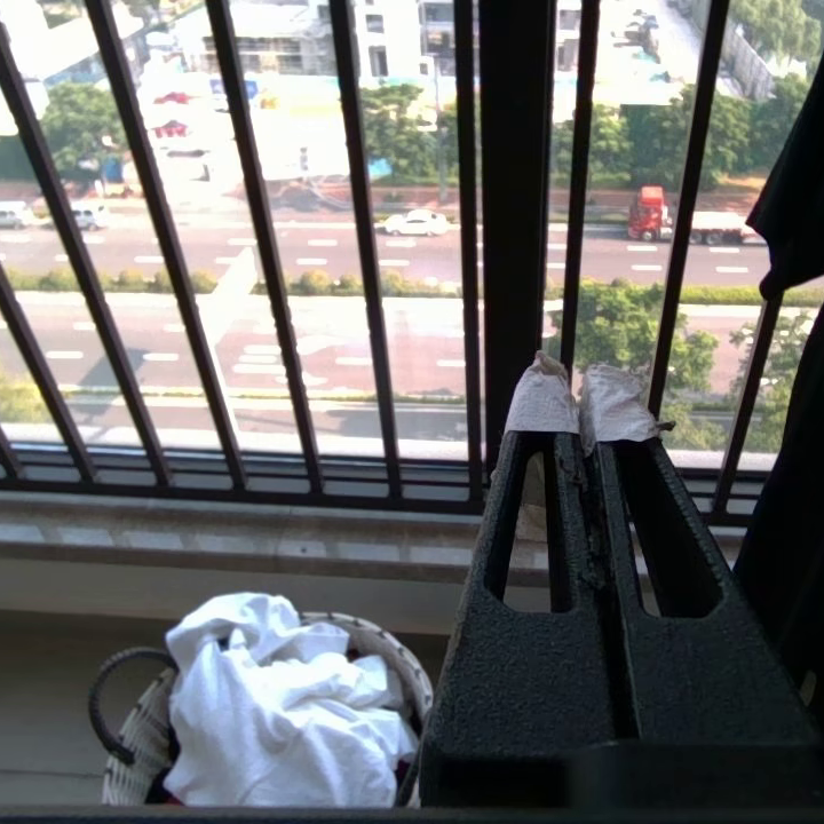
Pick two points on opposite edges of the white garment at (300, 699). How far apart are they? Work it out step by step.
True size ≈ 27.9 cm
Endpoints: (171, 698), (403, 701)
Apparent size = √((403 - 171)² + (701 - 698)²) = 232 px
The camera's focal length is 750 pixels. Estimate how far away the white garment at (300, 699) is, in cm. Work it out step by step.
Distance from the camera = focal length × true size / apparent size = 750 × 27.9 / 232 = 90.2 cm
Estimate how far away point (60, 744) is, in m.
1.241
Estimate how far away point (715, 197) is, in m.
0.897
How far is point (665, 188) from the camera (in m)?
0.898
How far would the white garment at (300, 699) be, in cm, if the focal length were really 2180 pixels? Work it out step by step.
Distance from the camera = focal length × true size / apparent size = 2180 × 27.9 / 232 = 262.2 cm
